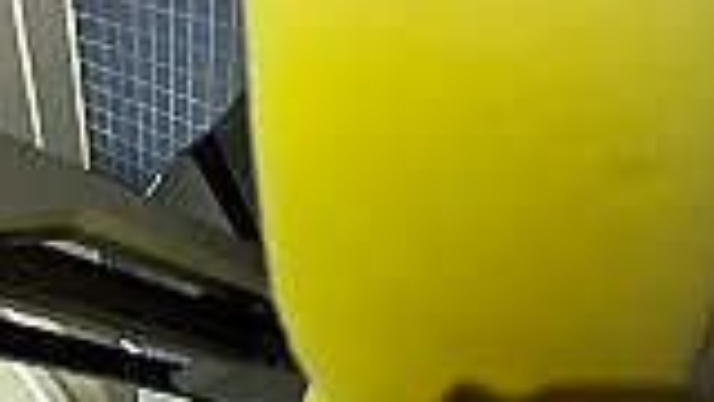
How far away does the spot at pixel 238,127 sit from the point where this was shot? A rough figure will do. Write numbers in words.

Four hundred eighty-four millimetres.

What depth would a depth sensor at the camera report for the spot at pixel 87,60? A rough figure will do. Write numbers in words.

Nine hundred seven millimetres.

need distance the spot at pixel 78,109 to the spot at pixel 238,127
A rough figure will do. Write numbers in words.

Seven hundred sixty-five millimetres.

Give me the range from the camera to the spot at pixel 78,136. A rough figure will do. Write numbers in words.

Nine hundred ninety-nine millimetres.

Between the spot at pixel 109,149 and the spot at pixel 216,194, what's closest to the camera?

The spot at pixel 216,194.

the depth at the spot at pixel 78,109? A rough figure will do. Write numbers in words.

Nine hundred seventy-three millimetres.

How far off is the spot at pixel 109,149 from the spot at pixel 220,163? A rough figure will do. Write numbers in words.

Six hundred eighty-six millimetres.

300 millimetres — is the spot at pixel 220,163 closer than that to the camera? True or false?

False.

